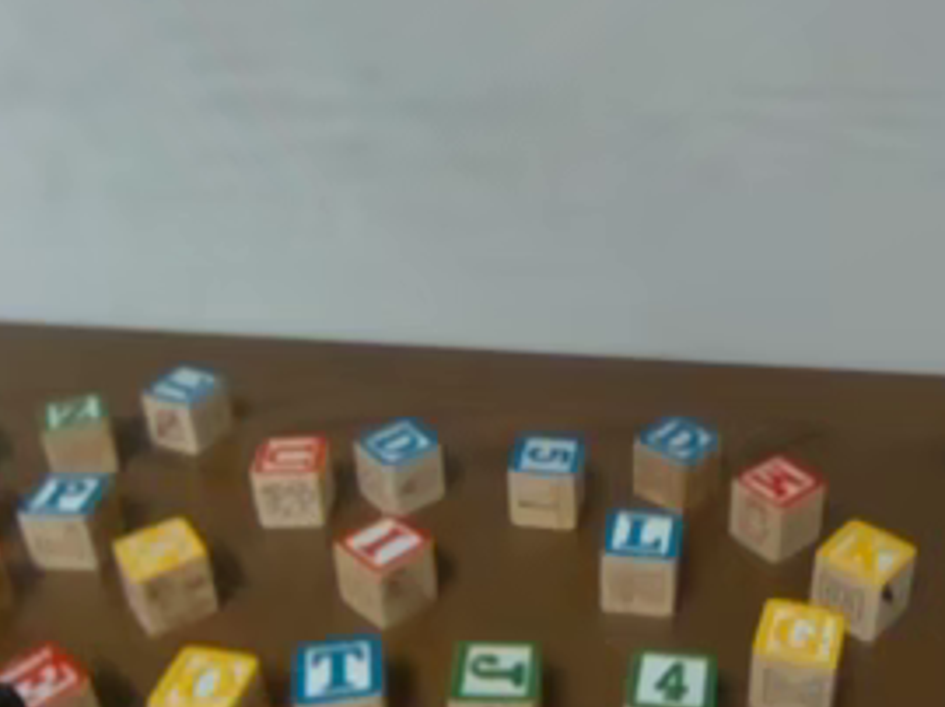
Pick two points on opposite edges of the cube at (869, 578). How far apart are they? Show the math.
Physical span ≈ 3.9 cm
Endpoints: (827, 546), (905, 606)
Apparent span = sqrt((905 - 827)^2 + (606 - 546)^2) = 98 px
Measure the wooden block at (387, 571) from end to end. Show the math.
Physical span ≈ 4.4 cm
Endpoints: (340, 595), (431, 549)
Apparent span = sqrt((431 - 340)^2 + (595 - 549)^2) = 102 px
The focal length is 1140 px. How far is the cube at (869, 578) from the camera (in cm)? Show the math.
Depth = focal length * physical span / apparent span = 1140 * 3.9 / 98 = 45.4 cm
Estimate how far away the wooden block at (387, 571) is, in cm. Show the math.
Depth = focal length * physical span / apparent span = 1140 * 4.4 / 102 = 49.2 cm
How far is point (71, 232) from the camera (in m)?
0.658
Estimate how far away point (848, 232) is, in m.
0.599
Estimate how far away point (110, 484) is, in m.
0.499
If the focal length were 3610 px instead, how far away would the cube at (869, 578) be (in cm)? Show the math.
Depth = focal length * physical span / apparent span = 3610 * 3.9 / 98 = 143.7 cm
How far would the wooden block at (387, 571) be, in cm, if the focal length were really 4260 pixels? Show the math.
Depth = focal length * physical span / apparent span = 4260 * 4.4 / 102 = 183.8 cm
